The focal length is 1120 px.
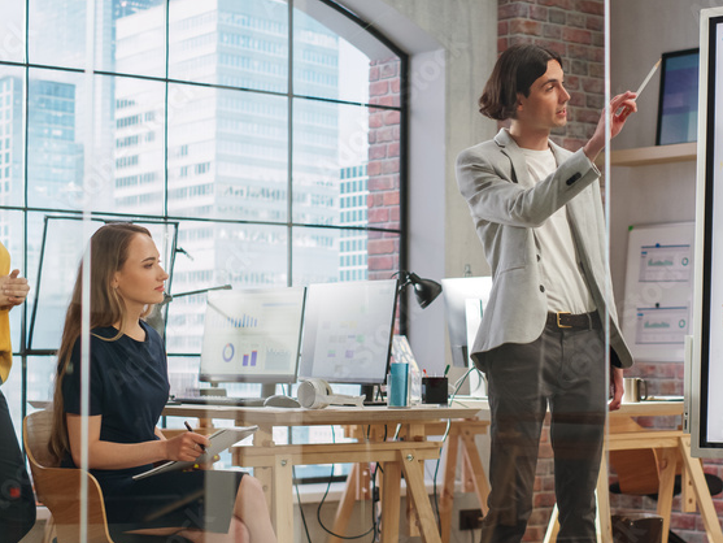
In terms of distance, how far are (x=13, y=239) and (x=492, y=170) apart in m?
1.43

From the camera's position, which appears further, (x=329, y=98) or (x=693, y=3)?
(x=693, y=3)

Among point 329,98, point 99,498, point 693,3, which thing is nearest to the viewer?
point 99,498

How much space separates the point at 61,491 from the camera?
10.2ft

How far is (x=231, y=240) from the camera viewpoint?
135 inches

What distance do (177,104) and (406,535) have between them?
149 centimetres

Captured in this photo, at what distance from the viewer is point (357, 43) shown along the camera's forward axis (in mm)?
3719

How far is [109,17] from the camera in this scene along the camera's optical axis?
338 centimetres

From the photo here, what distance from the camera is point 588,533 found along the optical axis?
11.6 feet

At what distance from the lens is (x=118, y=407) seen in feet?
10.1

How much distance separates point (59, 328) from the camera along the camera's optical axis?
127 inches

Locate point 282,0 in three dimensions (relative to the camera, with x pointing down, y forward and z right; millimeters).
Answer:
(-853, 3593, -246)

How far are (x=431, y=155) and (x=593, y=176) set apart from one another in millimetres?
648

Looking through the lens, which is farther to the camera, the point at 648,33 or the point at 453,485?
the point at 648,33

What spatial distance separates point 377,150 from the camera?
12.0 feet

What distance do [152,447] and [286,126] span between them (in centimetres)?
110

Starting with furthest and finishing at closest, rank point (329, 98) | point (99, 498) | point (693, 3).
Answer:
point (693, 3) → point (329, 98) → point (99, 498)

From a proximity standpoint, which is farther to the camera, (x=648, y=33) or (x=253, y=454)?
(x=648, y=33)

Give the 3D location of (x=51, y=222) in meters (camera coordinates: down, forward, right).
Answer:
(-0.14, 3.26, -0.87)

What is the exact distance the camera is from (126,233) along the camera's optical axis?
3259mm

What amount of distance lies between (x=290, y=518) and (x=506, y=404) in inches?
29.2

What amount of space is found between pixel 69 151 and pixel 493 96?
4.39 ft

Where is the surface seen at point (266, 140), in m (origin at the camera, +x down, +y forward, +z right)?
(-0.40, 3.53, -0.29)
